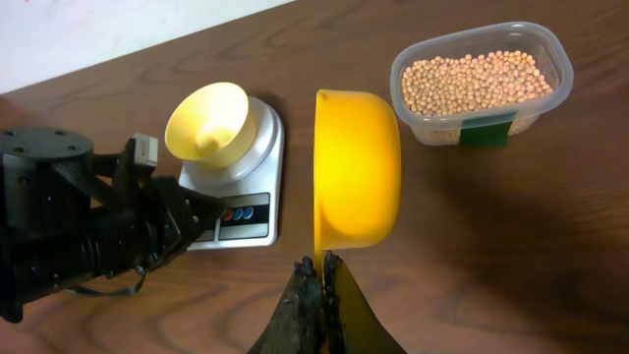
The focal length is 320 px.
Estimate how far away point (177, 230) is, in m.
0.284
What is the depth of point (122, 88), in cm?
66.7
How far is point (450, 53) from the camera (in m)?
0.356
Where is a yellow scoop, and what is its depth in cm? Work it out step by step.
Location: (357, 133)
Opposite edges: (357, 91), (357, 247)
Size in pixels = 247 - 91 = 156 px
True size ~ 5.3 cm
Depth = focal length * true size / size in pixels = 320 * 5.3 / 156 = 10.9 cm
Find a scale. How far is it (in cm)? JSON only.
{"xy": [243, 183], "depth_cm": 40.6}
